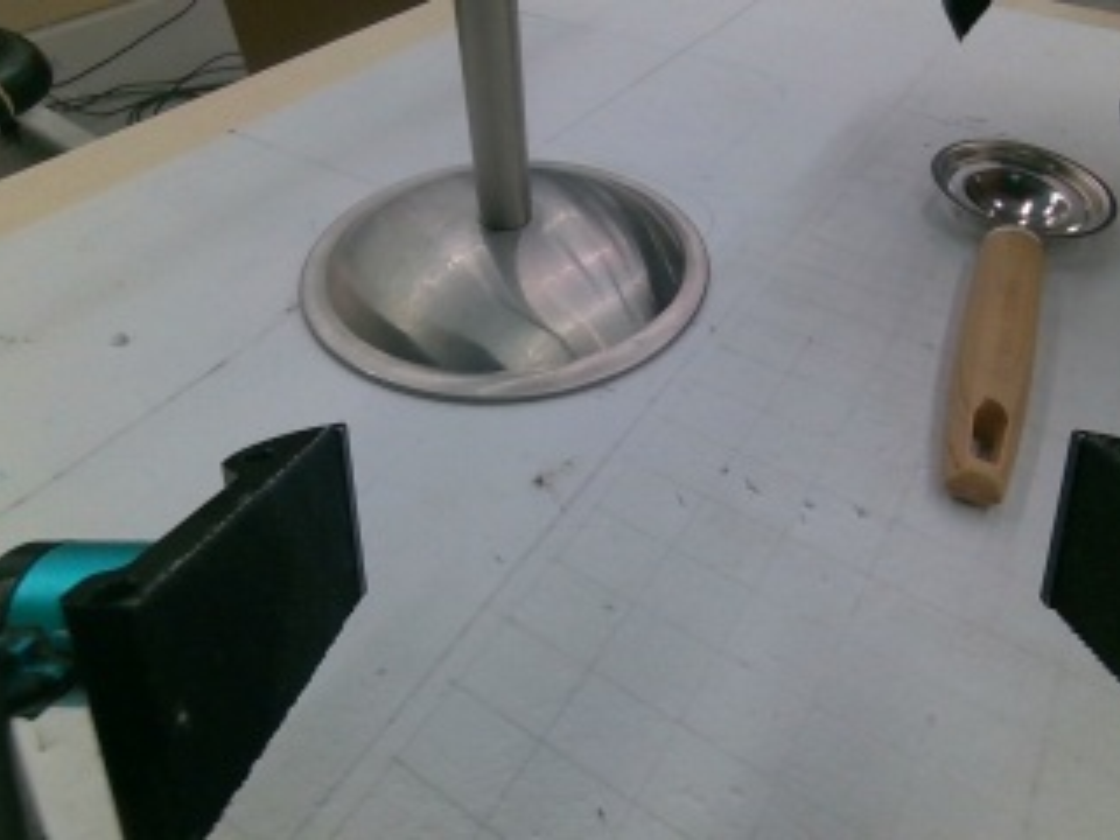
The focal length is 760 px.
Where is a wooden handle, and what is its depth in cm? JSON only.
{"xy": [985, 411], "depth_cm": 22.7}
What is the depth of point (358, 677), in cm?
17.4
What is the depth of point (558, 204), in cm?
30.3
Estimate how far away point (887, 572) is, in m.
0.200
